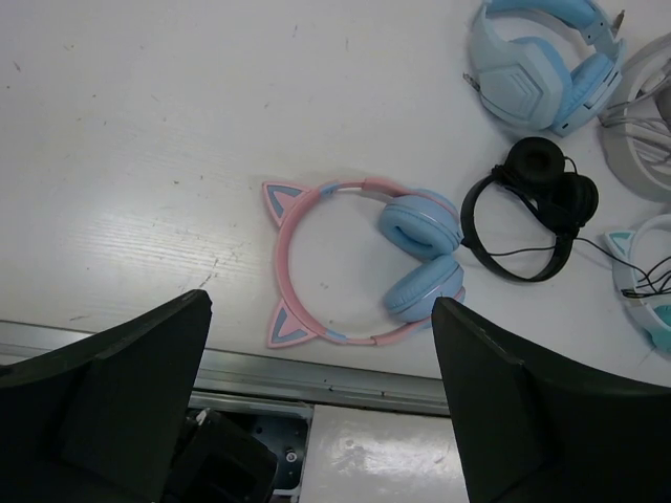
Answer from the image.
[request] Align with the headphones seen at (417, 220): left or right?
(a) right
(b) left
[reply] a
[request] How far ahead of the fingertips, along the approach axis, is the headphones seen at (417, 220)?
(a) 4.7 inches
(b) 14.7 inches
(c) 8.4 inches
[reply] c
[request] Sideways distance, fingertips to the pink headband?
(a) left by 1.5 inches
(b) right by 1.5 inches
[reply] a
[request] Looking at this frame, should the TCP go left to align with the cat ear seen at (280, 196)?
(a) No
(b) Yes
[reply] b
